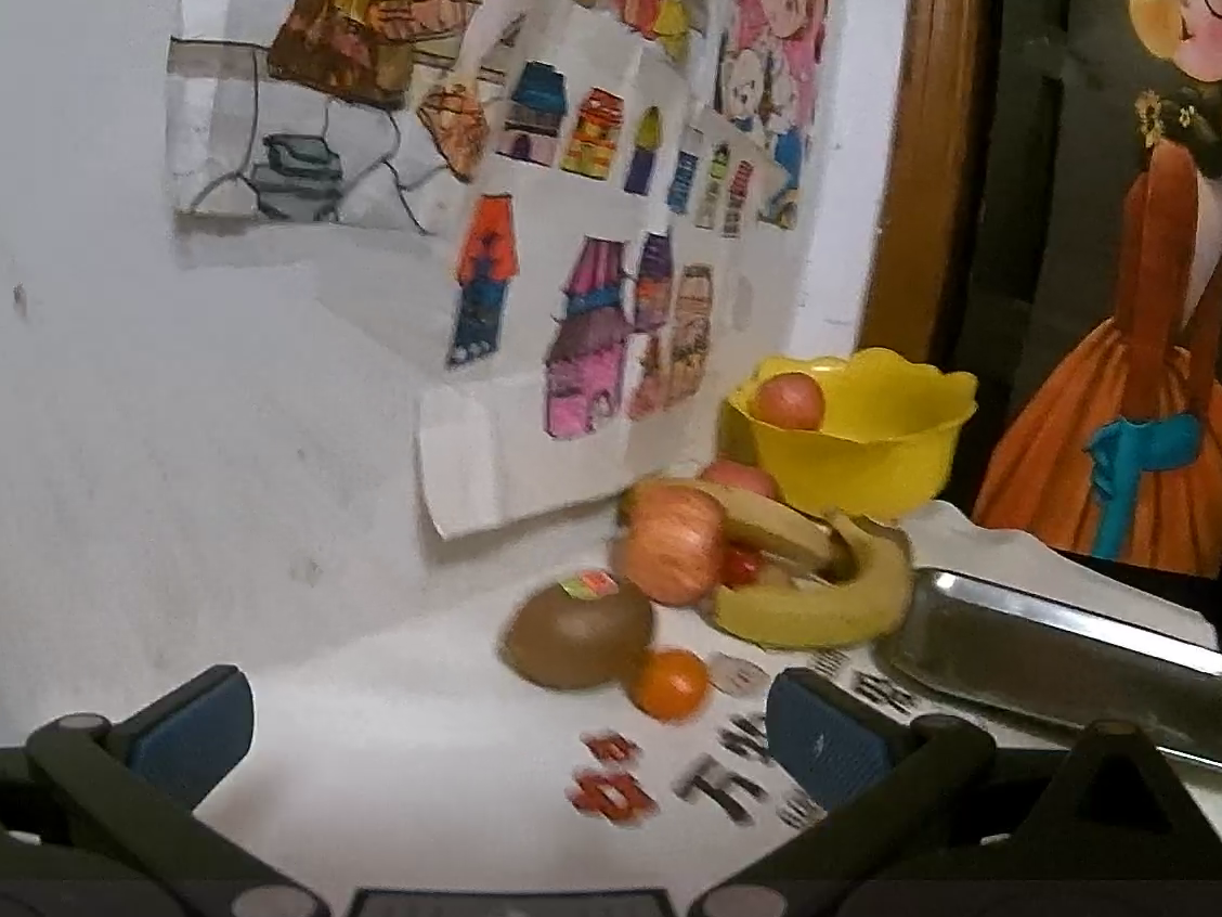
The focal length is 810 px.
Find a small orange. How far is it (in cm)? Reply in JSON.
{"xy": [671, 683], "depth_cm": 33.0}
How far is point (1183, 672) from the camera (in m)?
0.414
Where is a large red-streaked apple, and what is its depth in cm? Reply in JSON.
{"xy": [671, 540], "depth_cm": 42.7}
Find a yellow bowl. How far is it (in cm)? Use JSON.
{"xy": [860, 443], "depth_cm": 56.4}
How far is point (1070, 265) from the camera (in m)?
0.866
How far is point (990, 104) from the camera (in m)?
0.818
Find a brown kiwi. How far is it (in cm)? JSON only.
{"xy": [577, 636], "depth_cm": 32.9}
